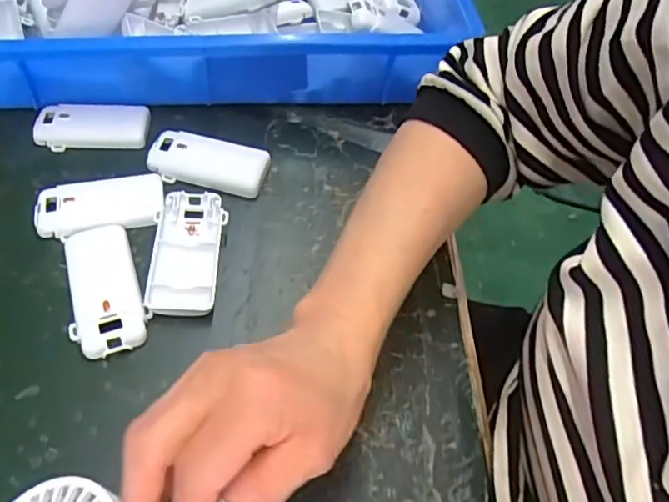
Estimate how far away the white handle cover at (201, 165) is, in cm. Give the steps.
Edges: (148, 151), (265, 176)
Real size ≈ 9.2 cm
Size in pixels = √((265 - 148)² + (176 - 151)²) = 120 px
Focal length ≈ 590 px
Depth = focal length × real size / size in pixels = 590 × 9.2 / 120 = 45.2 cm
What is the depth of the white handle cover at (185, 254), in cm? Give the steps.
Edges: (196, 193), (176, 316)
Real size ≈ 8.5 cm
Size in pixels = √((196 - 176)² + (316 - 193)²) = 125 px
Depth = focal length × real size / size in pixels = 590 × 8.5 / 125 = 40.1 cm
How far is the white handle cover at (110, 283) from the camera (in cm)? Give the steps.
Edges: (87, 229), (112, 354)
Real size ≈ 8.4 cm
Size in pixels = √((112 - 87)² + (354 - 229)²) = 127 px
Depth = focal length × real size / size in pixels = 590 × 8.4 / 127 = 39.0 cm
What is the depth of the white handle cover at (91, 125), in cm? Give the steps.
Edges: (32, 128), (149, 128)
Real size ≈ 9.6 cm
Size in pixels = 149 - 32 = 117 px
Depth = focal length × real size / size in pixels = 590 × 9.6 / 117 = 48.4 cm
